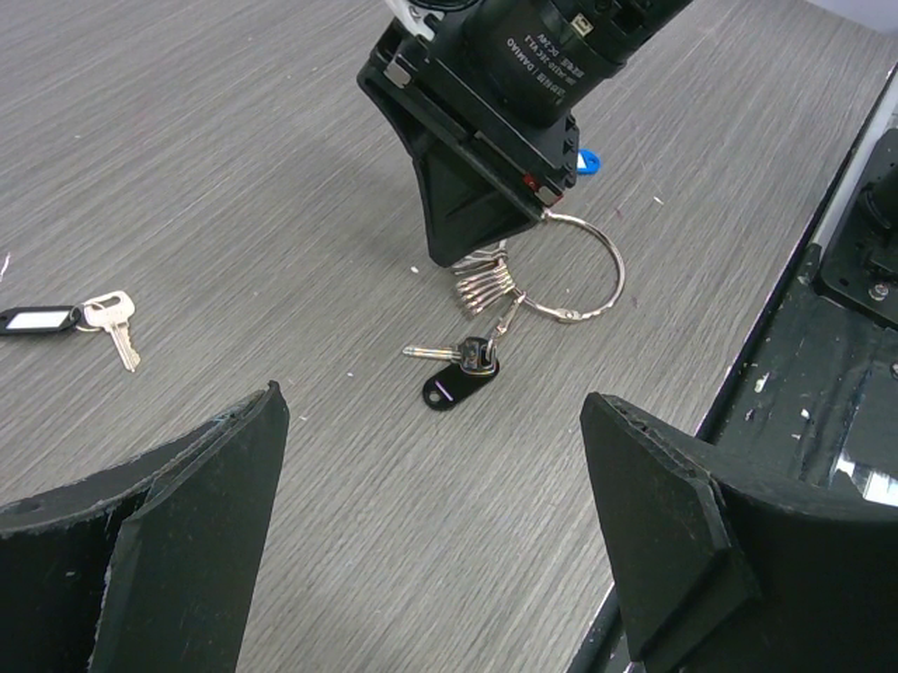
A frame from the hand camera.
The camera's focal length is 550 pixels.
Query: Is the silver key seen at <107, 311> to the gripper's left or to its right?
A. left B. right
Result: A
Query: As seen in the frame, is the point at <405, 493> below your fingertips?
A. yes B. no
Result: A
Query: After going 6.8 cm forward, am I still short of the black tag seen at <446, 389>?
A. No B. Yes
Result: B
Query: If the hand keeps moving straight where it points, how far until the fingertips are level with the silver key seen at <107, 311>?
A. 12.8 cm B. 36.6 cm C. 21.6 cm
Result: A
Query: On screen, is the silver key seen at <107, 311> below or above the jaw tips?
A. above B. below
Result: A
